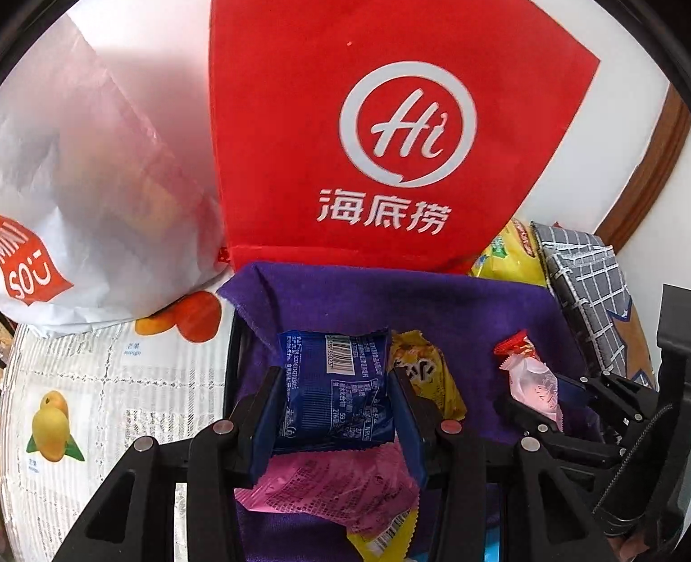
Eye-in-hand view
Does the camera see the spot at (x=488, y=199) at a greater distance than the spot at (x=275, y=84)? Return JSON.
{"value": true}
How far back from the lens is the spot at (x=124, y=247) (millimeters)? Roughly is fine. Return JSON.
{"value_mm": 132}
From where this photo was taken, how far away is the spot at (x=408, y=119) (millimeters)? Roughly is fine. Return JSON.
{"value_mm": 135}
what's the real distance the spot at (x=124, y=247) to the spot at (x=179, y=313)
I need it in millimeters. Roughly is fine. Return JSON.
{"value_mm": 86}
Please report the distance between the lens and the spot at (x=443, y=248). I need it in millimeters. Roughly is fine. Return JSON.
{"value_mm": 218}
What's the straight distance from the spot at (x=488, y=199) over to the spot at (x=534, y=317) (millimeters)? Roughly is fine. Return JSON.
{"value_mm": 156}
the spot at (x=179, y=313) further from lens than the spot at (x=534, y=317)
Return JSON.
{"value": false}
